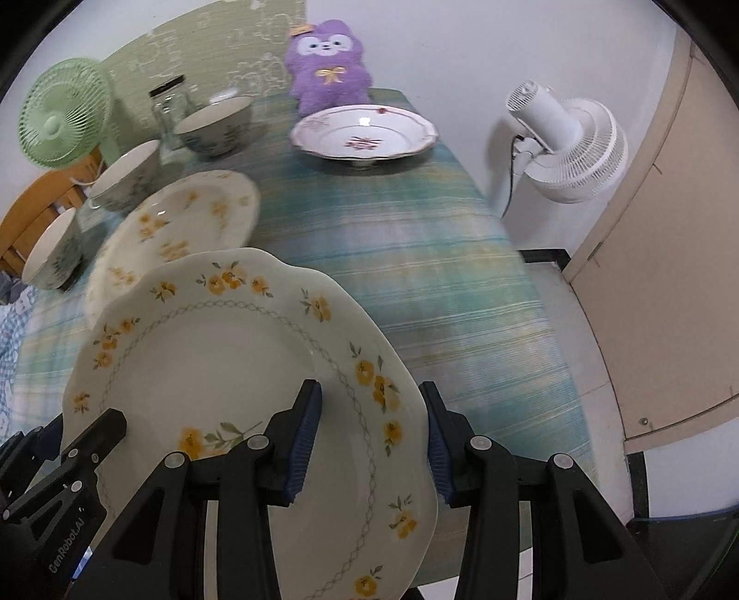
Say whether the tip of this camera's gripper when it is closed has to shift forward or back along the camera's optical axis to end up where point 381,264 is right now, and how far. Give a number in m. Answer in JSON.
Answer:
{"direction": "forward", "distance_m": 0.092}

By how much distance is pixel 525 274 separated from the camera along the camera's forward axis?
0.710ft

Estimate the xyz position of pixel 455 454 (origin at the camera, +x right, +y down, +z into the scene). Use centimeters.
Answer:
(2.6, 4.1, 7.4)

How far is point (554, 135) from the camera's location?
391mm

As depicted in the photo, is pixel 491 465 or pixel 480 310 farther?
pixel 480 310

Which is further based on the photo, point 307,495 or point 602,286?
point 602,286

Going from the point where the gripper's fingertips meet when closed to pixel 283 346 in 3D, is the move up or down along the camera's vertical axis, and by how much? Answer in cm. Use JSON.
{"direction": "up", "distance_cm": 2.2}

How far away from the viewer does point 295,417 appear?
90 millimetres

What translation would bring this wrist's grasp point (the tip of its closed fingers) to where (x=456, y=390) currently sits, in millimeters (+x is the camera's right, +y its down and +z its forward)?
(56, 11, 43)

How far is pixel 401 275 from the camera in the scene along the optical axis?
216mm

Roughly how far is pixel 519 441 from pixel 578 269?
4.049 feet

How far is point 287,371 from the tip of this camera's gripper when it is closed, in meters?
0.040

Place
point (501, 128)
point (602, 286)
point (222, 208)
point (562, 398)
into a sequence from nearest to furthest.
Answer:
point (562, 398)
point (222, 208)
point (501, 128)
point (602, 286)

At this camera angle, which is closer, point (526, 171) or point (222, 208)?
point (222, 208)

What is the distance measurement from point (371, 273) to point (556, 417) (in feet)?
0.578

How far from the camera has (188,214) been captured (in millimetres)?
247

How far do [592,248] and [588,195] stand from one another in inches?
27.64

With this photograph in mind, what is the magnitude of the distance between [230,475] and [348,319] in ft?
0.249

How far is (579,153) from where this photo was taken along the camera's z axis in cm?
37.6

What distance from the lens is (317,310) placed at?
125 mm

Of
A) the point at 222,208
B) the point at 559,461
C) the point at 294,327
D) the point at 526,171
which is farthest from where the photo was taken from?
the point at 526,171

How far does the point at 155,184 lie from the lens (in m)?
0.279

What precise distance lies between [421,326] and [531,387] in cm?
9.1

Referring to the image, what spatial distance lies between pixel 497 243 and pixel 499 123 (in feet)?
1.892

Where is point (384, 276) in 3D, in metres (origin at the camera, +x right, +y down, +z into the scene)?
(0.013, -0.031, 0.216)

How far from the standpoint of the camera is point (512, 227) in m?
0.940

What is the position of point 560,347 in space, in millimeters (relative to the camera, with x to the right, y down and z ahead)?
(149, 24, 184)
